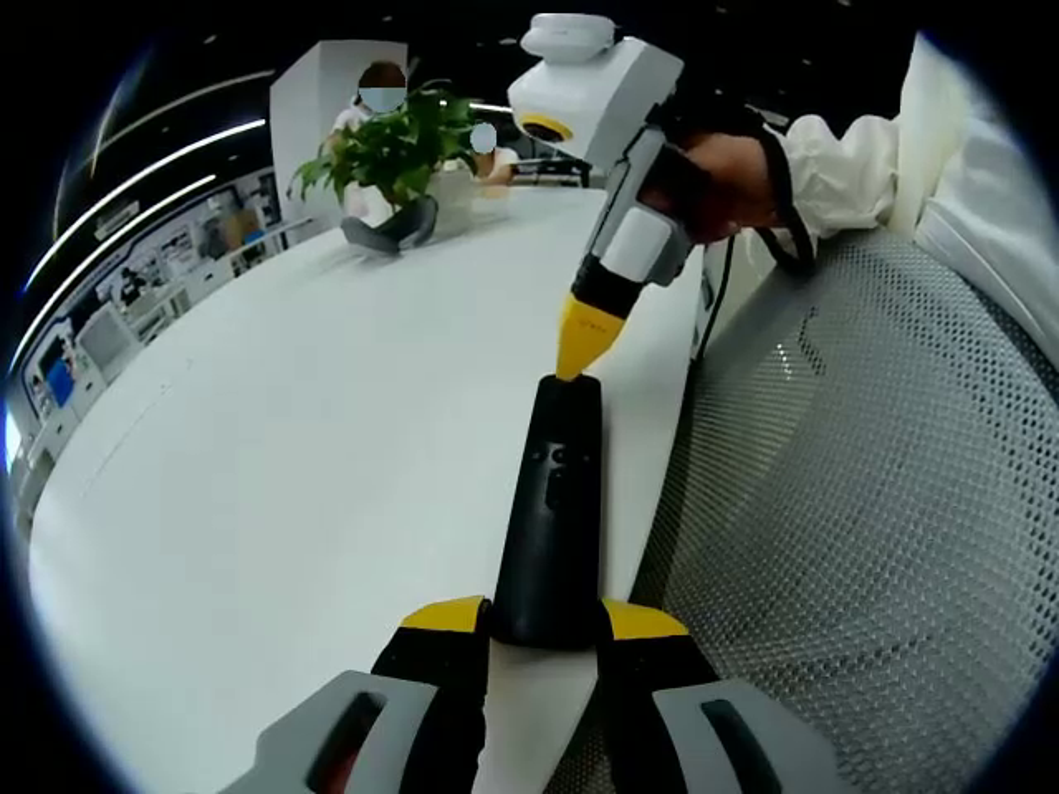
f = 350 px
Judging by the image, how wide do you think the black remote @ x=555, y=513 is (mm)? ~36 millimetres
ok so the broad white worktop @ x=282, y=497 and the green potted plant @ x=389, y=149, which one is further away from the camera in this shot the green potted plant
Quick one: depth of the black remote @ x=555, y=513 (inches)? ~5.2 inches
